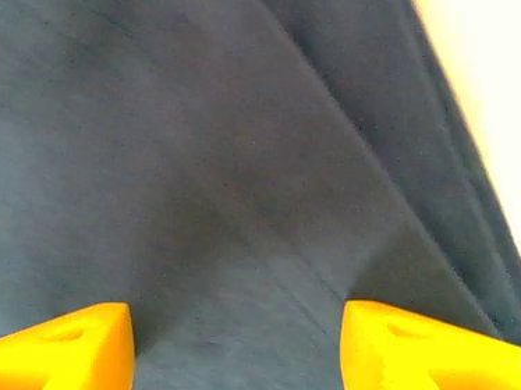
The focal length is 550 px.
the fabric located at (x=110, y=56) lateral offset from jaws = 2 cm to the left.
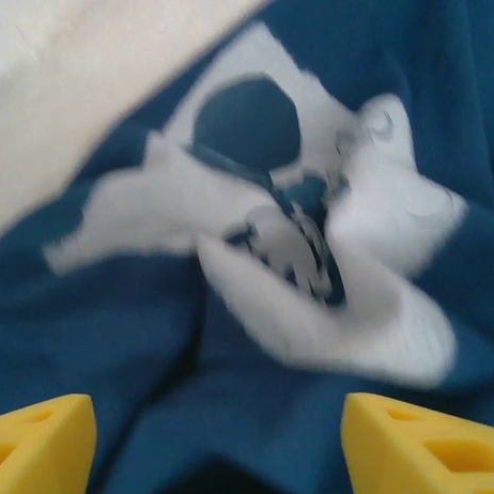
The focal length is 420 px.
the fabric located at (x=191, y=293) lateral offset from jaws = 1 cm to the left.
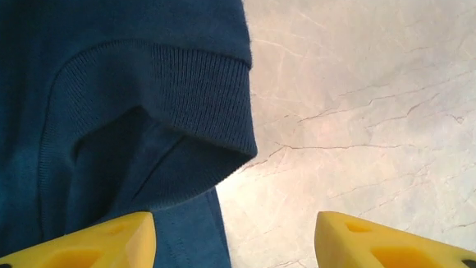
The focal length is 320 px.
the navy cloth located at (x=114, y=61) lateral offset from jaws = 4 cm to the left.
